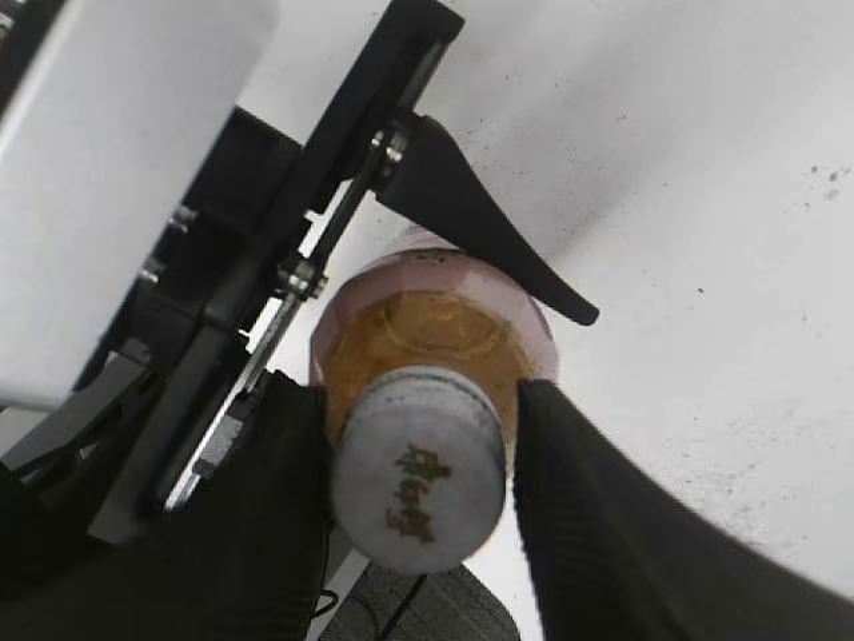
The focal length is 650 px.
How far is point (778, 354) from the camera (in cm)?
31.5
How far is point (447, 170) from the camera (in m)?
0.155
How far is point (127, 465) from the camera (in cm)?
16.2
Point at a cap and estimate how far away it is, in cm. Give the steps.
Position in the image: (419, 480)
Opposite edges: (418, 366), (418, 573)
Size in pixels = 573 − 366 = 207 px
Real size ≈ 3.4 cm
Depth = focal length × real size ÷ size in pixels = 650 × 3.4 ÷ 207 = 10.7 cm
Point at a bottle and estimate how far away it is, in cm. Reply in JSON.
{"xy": [424, 343], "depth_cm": 13.7}
